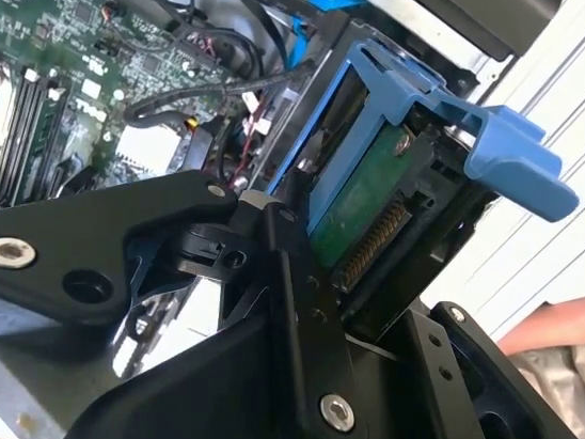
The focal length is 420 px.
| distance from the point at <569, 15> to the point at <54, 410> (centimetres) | 40.7 |
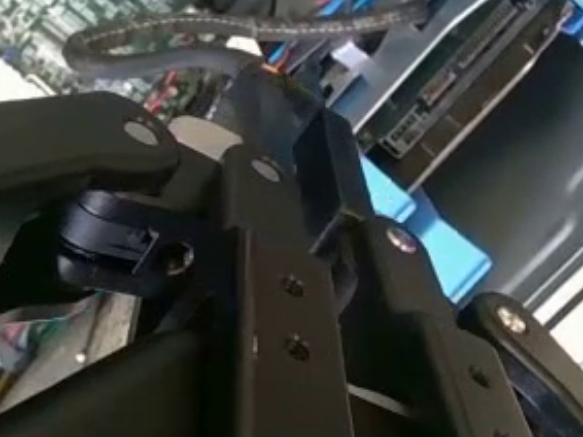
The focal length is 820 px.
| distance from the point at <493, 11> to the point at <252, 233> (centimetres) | 14.3 |
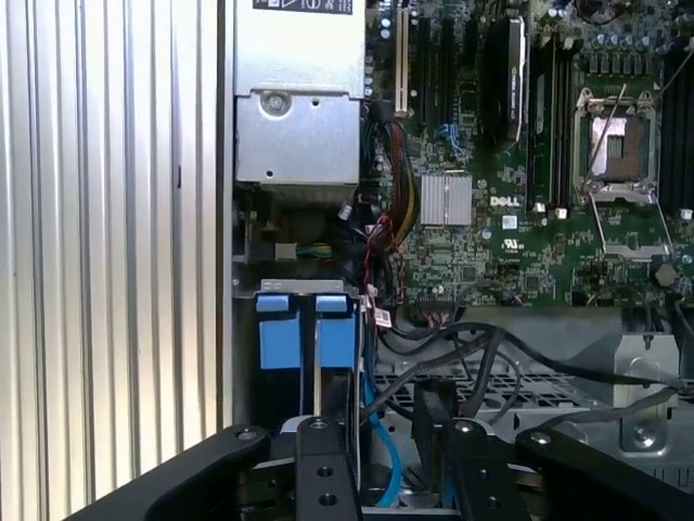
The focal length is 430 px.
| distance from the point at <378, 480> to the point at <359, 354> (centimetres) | 8.5 |
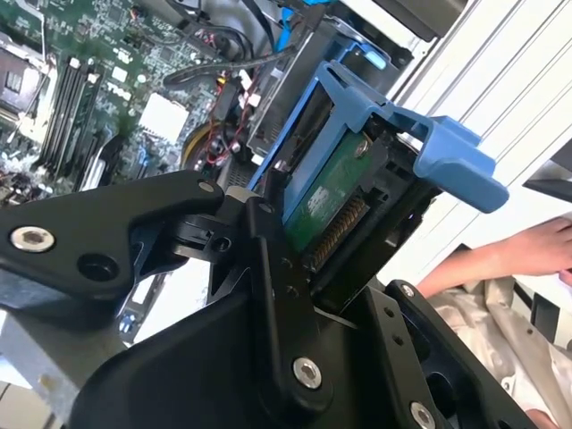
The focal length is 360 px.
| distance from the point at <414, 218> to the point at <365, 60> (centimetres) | 25.4 |
